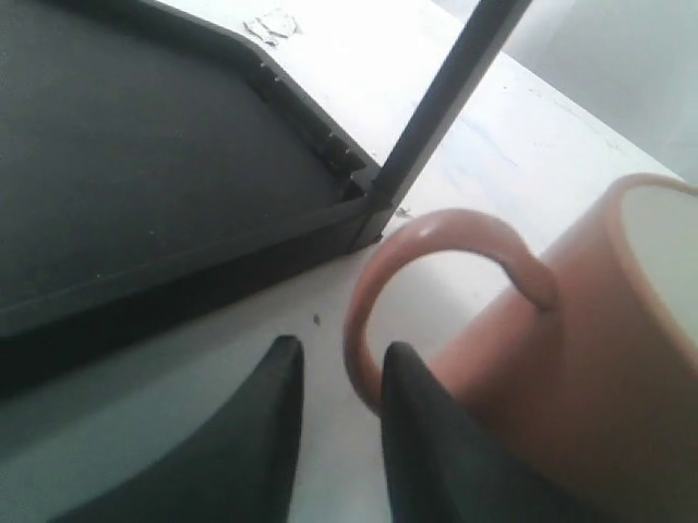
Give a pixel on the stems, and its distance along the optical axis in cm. This photo doesn't show any stems.
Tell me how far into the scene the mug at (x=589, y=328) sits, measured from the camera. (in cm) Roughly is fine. 11 cm.
